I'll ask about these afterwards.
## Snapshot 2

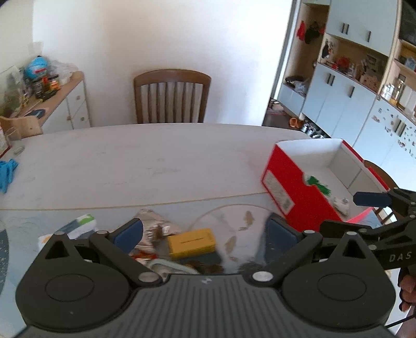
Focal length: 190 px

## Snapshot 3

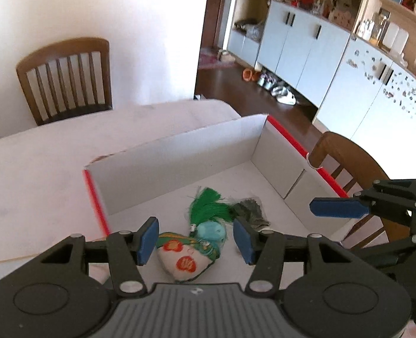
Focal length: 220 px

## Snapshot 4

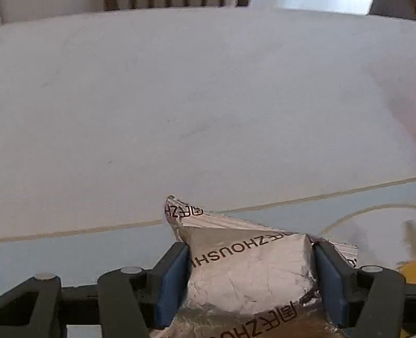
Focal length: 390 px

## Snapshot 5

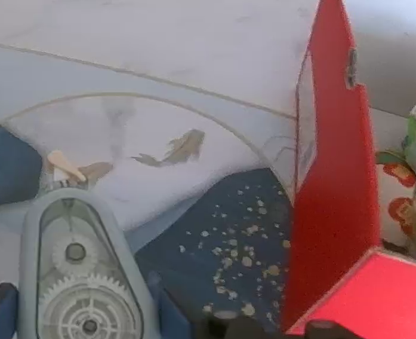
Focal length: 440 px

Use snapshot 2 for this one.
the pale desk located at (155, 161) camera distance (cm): 45
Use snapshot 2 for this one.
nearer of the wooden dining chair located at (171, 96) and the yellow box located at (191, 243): yellow box
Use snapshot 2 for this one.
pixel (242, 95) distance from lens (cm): 130
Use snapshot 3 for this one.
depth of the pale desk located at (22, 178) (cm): 30
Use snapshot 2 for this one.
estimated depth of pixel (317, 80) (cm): 206
